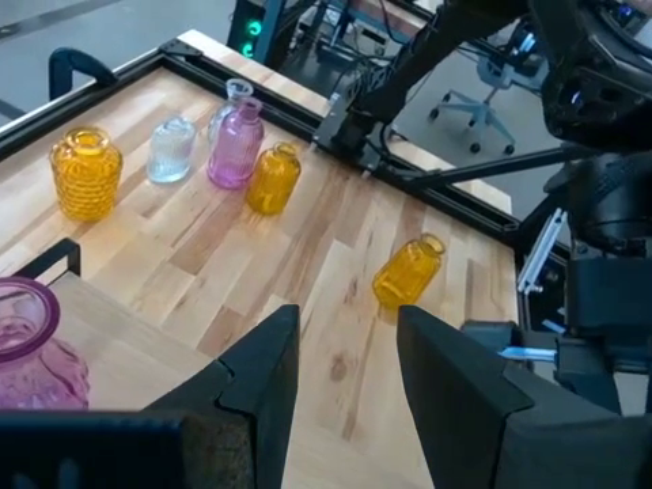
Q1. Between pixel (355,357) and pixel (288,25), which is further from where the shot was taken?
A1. Pixel (288,25).

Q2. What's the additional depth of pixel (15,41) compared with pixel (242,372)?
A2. 203.3 centimeters.

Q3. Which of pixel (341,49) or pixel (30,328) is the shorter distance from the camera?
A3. Pixel (30,328).

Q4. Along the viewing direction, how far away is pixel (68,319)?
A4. 28.0 centimeters.

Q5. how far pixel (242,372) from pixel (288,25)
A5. 232.7 centimeters.

